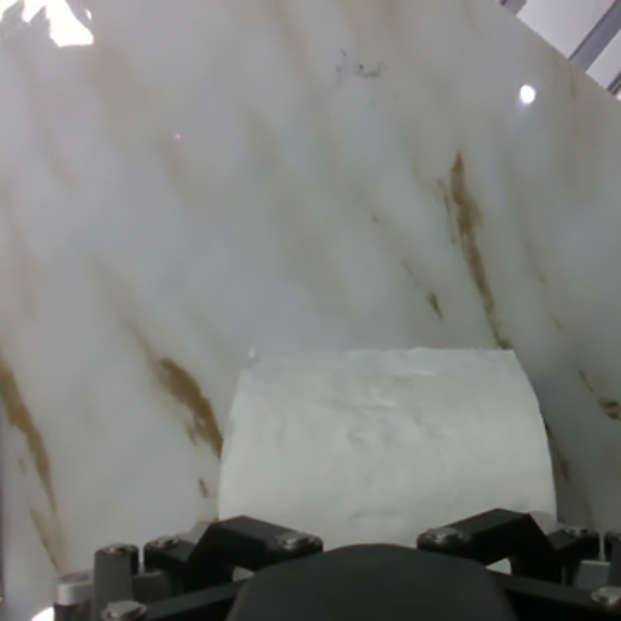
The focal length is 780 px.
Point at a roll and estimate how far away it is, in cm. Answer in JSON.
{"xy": [387, 430], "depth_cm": 25.6}
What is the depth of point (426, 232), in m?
0.341
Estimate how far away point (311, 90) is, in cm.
34.1
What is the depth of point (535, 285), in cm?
34.1
